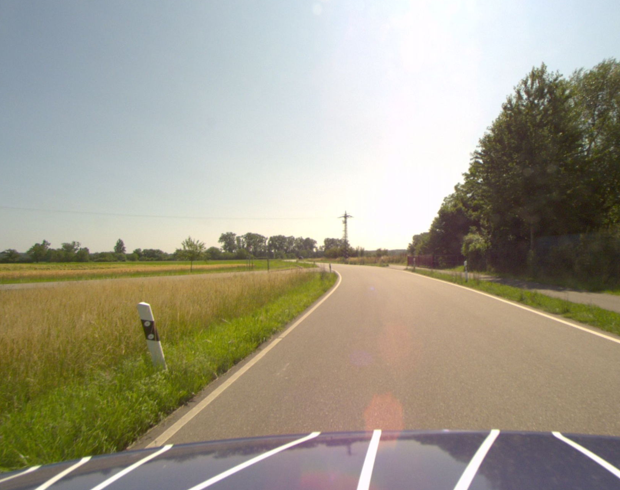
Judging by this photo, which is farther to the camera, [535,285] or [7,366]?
[535,285]

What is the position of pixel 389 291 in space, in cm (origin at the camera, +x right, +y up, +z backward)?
(348, -203, -1463)

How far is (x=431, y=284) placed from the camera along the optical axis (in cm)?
1716

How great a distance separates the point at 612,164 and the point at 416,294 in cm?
1515

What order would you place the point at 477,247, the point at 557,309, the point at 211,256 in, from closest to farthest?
the point at 557,309
the point at 477,247
the point at 211,256

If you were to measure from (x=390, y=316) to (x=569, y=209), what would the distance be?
15864 millimetres

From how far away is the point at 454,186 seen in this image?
38.9m

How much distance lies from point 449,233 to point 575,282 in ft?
65.4

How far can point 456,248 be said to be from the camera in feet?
106

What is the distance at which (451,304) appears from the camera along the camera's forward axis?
10.3m

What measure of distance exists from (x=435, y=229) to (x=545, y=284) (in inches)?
823

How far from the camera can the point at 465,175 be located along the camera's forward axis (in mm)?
37476

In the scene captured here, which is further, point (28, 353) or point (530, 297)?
point (530, 297)

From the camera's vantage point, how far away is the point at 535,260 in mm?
20359

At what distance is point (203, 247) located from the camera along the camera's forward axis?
145 feet

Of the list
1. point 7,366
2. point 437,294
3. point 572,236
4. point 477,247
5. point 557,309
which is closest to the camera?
point 7,366

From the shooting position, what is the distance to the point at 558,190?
17221 millimetres

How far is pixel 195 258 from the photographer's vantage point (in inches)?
1712

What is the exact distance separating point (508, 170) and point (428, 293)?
37.4 feet

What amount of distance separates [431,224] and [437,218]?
1.06 meters

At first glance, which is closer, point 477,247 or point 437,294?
point 437,294

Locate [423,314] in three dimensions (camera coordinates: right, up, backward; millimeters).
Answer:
(3043, -1867, -8839)

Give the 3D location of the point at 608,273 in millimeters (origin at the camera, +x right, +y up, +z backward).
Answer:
(13703, -1302, -13646)
